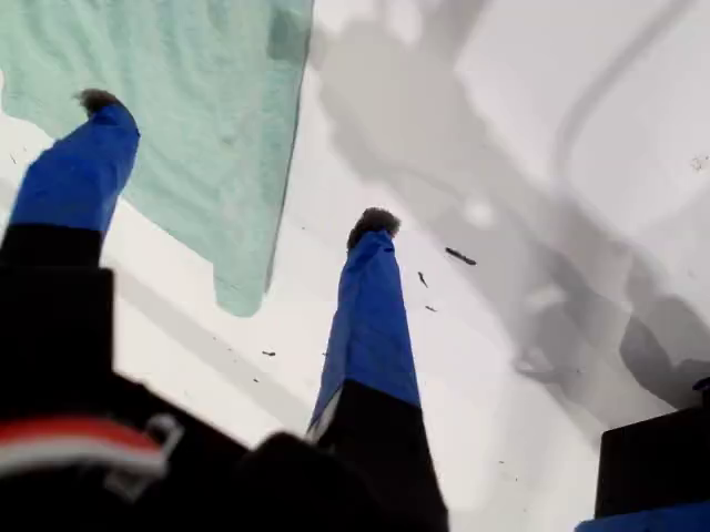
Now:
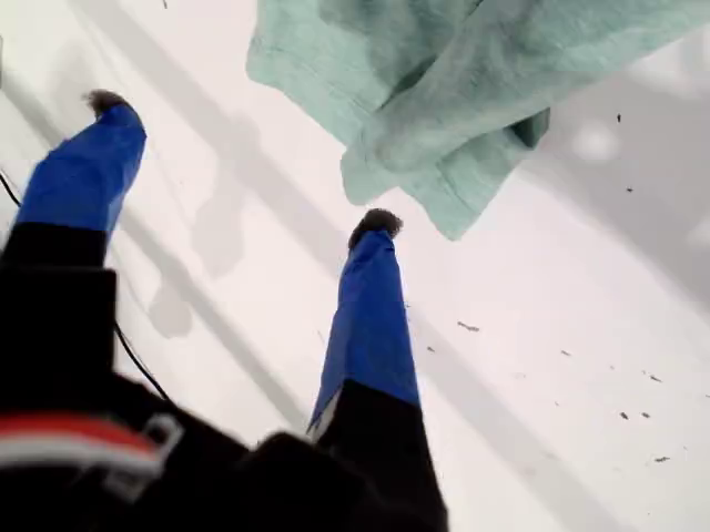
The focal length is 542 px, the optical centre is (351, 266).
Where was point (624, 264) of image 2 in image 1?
[325, 251]
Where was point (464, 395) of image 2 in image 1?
[282, 394]
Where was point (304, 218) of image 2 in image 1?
[135, 280]
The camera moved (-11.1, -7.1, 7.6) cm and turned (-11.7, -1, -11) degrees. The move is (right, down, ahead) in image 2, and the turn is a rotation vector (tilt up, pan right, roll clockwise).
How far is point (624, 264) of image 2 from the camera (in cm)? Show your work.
Match in image 1: (325, 251)
Lens distortion: small
Corrected for the turn = (325, 251) rotated by (11.7, 1, 11) degrees = (348, 135)
Parallax in x = 348 - 624 = -276 px
Pixels from centre = 348 - 351 = -3 px
Depth = (focal length * move right - pixels from centre * move ahead) / parallax = (542 * (-11.1) - (-3) * 7.6) / (-276) = (-6016.2 - (-22.8)) / (-276) = -5993.4 / (-276) = 21.7 cm
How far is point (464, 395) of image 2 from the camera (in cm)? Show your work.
Match in image 1: (282, 394)
Lens distortion: small
Corrected for the turn = (282, 394) rotated by (11.7, 1, 11) degrees = (281, 267)
Parallax in x = 281 - 464 = -183 px
Pixels from centre = 281 - 351 = -70 px
Depth = (focal length * move right - pixels from centre * move ahead) / parallax = (542 * (-11.1) - (-70) * 7.6) / (-183) = (-6016.2 - (-532)) / (-183) = -5484.2 / (-183) = 30.0 cm
